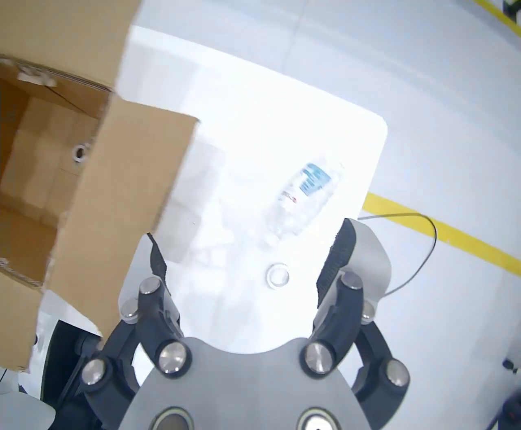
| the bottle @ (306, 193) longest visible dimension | 18.7 centimetres |
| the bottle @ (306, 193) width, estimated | 7.5 centimetres |
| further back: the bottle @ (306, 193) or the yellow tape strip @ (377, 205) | the yellow tape strip |
